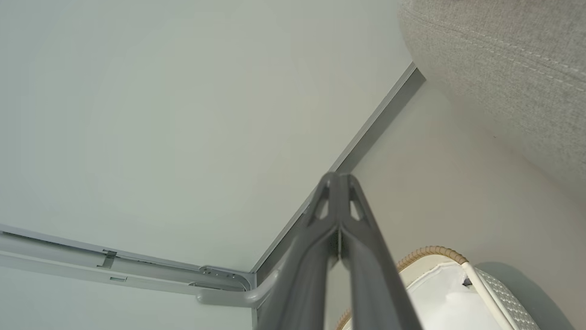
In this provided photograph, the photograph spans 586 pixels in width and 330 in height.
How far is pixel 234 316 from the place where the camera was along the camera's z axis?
0.91 meters

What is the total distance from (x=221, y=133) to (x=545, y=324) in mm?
726

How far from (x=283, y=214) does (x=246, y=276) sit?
32.6cm

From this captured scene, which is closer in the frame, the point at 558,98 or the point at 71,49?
the point at 558,98

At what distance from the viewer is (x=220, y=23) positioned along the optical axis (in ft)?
2.02

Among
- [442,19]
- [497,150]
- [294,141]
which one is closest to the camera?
[442,19]

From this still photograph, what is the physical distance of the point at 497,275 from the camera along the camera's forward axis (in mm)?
436

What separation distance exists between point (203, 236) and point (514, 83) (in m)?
0.92

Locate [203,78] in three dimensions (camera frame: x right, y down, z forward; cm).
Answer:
(-19.1, -18.6, 67.3)

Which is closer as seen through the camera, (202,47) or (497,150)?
(497,150)

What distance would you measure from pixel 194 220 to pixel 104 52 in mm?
485

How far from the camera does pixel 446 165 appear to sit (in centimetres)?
60.6

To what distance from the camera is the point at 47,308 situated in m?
0.68

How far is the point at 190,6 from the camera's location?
591 mm

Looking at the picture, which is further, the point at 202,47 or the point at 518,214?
the point at 202,47

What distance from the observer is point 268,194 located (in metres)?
0.88

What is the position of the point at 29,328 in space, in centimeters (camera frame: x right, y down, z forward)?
(-55.1, 34.1, 63.3)

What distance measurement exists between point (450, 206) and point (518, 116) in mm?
402

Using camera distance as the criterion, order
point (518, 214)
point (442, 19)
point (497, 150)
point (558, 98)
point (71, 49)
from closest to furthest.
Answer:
point (558, 98)
point (442, 19)
point (518, 214)
point (497, 150)
point (71, 49)

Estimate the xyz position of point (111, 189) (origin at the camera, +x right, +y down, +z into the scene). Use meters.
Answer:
(-0.460, 0.064, 0.803)

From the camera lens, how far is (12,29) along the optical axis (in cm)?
56.0

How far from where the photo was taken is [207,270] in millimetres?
1038

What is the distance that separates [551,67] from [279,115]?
2.018ft
